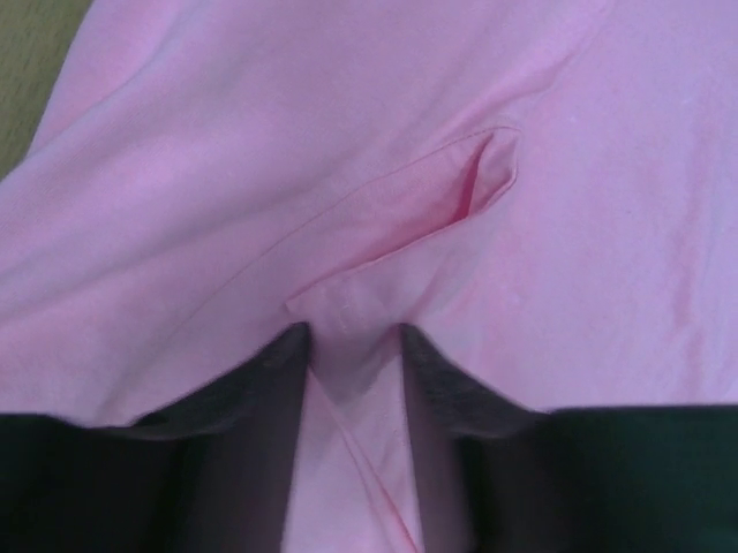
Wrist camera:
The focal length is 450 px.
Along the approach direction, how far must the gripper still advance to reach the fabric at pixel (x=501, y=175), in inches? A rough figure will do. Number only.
2

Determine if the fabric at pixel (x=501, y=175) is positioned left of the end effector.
no

